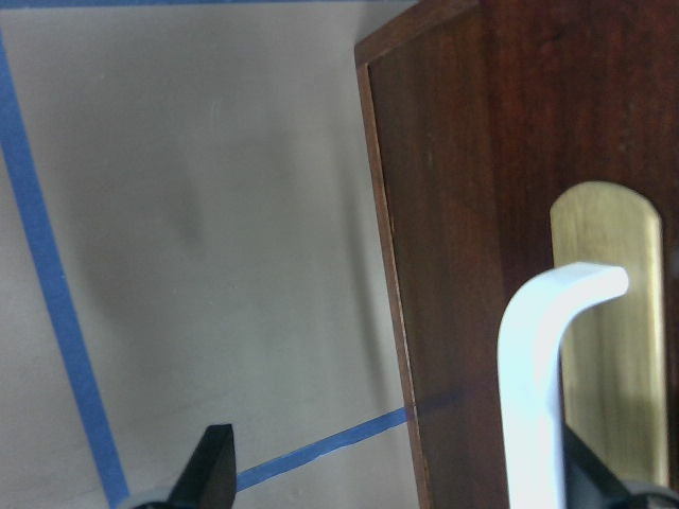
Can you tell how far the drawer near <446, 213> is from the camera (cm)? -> around 21.8 centimetres
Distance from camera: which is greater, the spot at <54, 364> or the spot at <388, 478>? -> the spot at <388, 478>
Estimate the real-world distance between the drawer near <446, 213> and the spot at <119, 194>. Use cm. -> around 14.6 centimetres
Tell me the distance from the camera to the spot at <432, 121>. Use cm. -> around 21.3 centimetres
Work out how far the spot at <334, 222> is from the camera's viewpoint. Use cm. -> around 26.6 centimetres
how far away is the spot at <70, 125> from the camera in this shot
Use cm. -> around 21.0 centimetres
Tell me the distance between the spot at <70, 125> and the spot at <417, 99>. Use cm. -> around 15.0 centimetres
